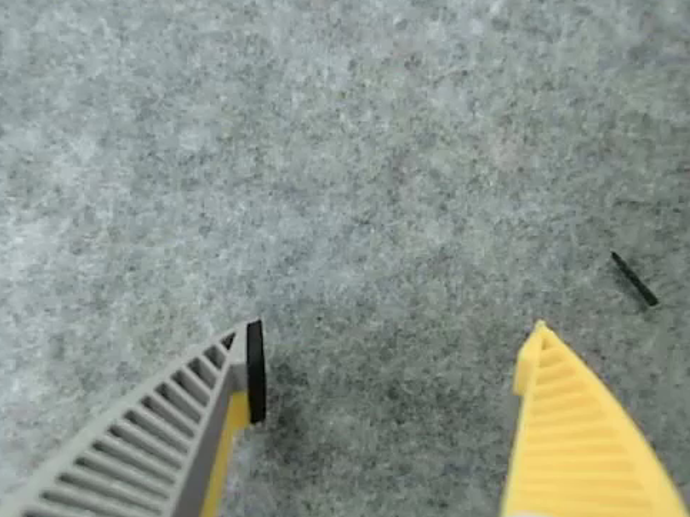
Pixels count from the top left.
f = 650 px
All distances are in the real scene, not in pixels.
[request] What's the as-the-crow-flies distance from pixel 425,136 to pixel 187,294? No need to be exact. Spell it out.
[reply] Six centimetres.
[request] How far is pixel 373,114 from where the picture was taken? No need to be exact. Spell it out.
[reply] Thirteen centimetres.
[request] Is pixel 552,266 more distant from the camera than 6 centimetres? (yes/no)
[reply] Yes.
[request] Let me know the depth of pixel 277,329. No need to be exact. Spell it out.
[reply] Thirteen centimetres.
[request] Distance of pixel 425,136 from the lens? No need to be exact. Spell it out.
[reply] Thirteen centimetres.
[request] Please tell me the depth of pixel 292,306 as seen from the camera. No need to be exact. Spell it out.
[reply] Thirteen centimetres.
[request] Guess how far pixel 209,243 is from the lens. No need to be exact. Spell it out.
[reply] Thirteen centimetres.
